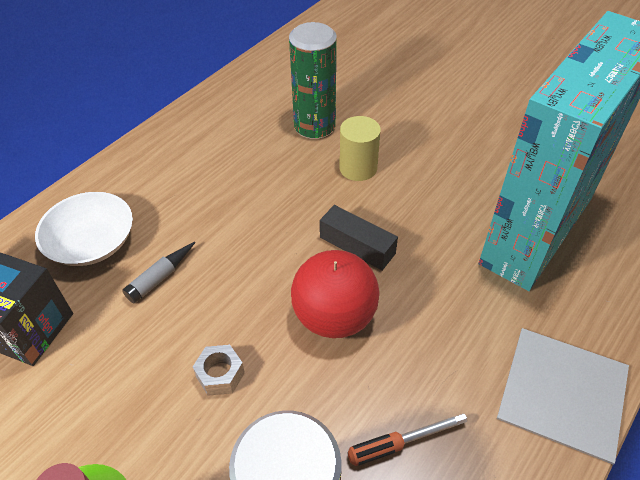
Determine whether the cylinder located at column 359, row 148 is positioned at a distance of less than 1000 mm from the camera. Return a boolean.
true
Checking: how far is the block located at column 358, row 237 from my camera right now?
Approximately 625 mm.
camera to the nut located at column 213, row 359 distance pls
Maybe 558 mm.
